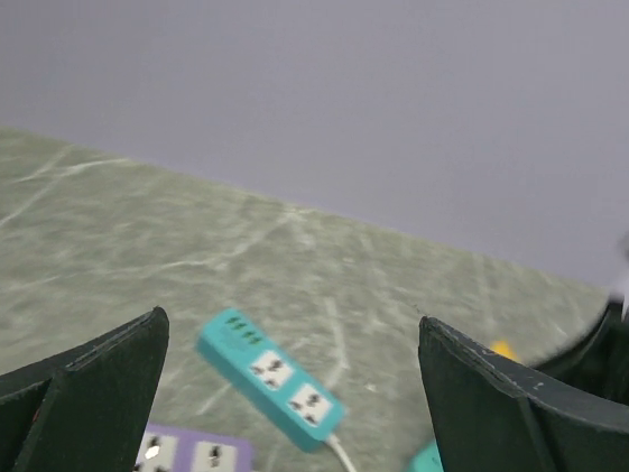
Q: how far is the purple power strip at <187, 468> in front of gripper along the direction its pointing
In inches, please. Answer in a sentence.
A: The purple power strip at <187, 468> is 0.7 inches ahead.
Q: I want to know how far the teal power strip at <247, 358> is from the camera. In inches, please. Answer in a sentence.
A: The teal power strip at <247, 358> sits about 16.8 inches away.
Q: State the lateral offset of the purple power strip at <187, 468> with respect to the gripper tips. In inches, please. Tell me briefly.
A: From here, 3.5 inches to the left.
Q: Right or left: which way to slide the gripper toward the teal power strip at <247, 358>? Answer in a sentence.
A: That's left.
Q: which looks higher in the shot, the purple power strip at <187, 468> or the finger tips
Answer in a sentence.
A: In the shot, the finger tips appear higher than the purple power strip at <187, 468>.
